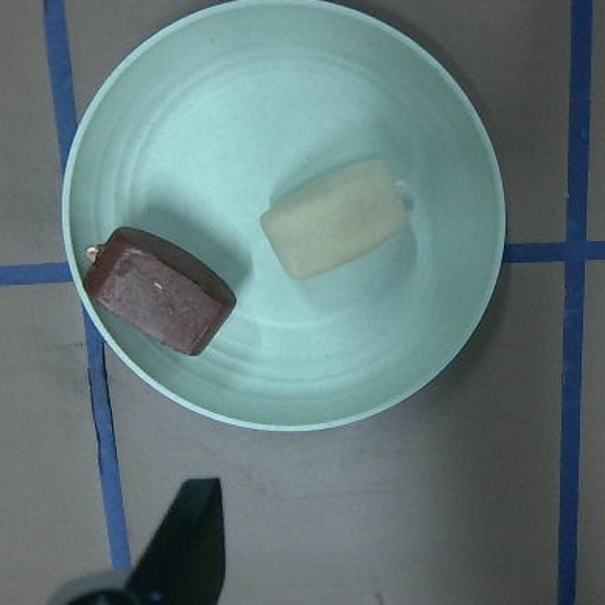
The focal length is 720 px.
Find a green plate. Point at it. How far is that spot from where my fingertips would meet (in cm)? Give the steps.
Where the fingertips would meet: pixel (437, 492), depth ≈ 16.0 cm
Green plate: pixel (255, 95), depth ≈ 33.6 cm
Forward = object depth - fingertip depth = 33.6 - 16.0 = 17.6 cm
Right of the fingertips ≈ -7.2 cm
Down from the fingertips ≈ -12.1 cm
Straight-line distance = √(forward² + right² + down²) = √(17.6² + (-7.2)² + (-12.1)²) = 22.5 cm
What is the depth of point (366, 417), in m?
0.343
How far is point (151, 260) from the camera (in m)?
0.310
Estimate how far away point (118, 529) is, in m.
0.385
